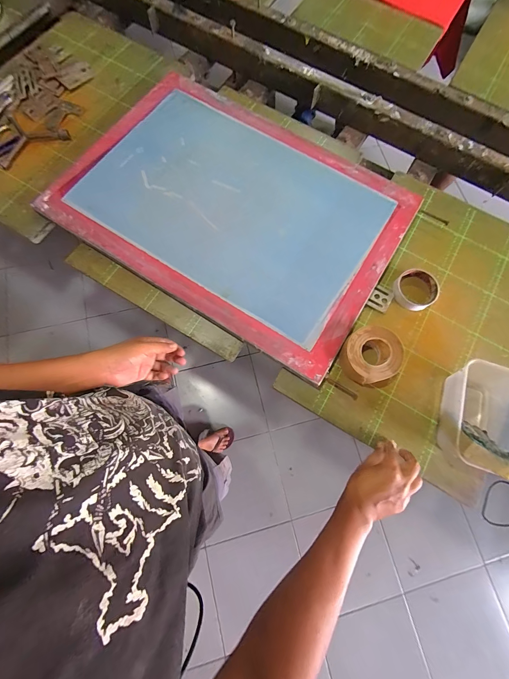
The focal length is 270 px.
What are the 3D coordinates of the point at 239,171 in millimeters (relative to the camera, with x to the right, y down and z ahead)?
(-32, -354, 582)

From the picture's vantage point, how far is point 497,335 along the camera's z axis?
1.797ft

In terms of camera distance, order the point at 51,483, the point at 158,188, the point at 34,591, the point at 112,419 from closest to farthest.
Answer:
1. the point at 34,591
2. the point at 51,483
3. the point at 112,419
4. the point at 158,188

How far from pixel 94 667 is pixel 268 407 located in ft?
4.015

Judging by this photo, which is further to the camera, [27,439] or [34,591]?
[27,439]

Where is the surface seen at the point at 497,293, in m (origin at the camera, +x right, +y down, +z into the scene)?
(0.507, -0.096, 0.575)

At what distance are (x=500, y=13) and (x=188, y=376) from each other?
1679mm

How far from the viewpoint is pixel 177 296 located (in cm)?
52.3

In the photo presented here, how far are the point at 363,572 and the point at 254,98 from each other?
1763 mm

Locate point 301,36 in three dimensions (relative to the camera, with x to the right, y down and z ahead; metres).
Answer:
(0.122, -0.776, 0.710)

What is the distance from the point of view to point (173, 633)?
22.4 cm

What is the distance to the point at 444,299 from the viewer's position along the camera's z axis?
566 mm

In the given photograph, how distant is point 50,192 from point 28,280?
129.4cm

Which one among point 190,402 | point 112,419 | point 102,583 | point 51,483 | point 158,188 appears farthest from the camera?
point 190,402

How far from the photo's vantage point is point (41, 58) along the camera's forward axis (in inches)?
26.70

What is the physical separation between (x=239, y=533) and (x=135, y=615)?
1248mm

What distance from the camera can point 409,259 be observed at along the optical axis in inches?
23.21

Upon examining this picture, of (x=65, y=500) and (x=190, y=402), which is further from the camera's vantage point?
(x=190, y=402)

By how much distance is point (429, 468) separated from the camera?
1.580ft

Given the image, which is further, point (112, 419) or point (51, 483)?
point (112, 419)

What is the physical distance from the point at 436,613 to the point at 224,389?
145.9cm

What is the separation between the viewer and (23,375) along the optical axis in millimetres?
370

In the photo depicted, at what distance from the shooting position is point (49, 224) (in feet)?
1.903
